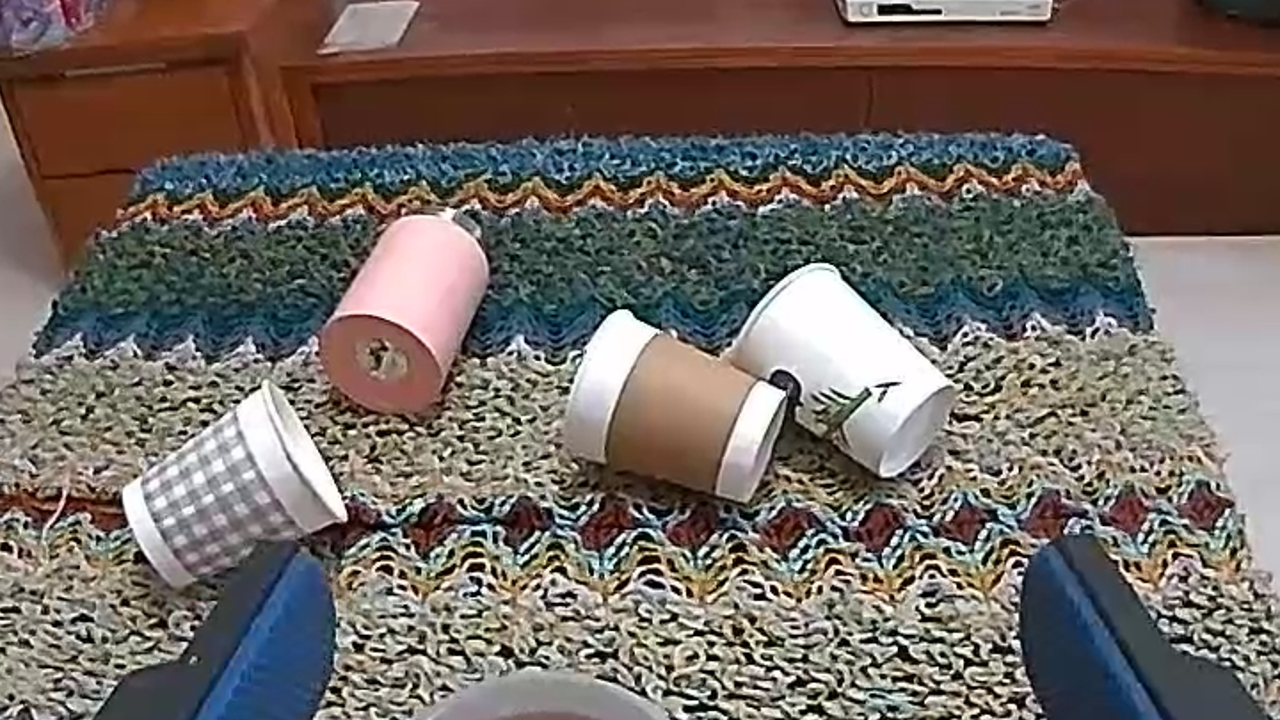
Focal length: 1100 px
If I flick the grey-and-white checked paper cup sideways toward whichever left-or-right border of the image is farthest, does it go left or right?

right

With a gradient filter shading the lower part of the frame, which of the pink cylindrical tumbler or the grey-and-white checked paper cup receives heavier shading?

the grey-and-white checked paper cup

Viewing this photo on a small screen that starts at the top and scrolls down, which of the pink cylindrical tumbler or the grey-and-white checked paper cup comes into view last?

the grey-and-white checked paper cup

